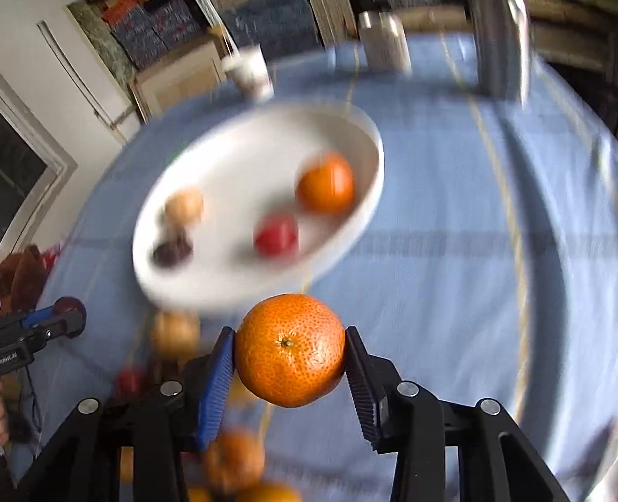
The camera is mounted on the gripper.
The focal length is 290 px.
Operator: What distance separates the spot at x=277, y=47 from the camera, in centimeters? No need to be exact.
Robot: roughly 108 centimeters
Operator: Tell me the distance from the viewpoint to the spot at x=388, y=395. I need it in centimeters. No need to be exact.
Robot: roughly 8 centimeters
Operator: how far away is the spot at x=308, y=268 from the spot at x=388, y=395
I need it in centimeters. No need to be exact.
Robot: roughly 11 centimeters
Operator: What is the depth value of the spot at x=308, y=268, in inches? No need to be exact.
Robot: roughly 7 inches
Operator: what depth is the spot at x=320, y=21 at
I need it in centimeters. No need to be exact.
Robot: roughly 95 centimeters
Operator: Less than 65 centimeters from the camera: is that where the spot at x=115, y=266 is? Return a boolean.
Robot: true
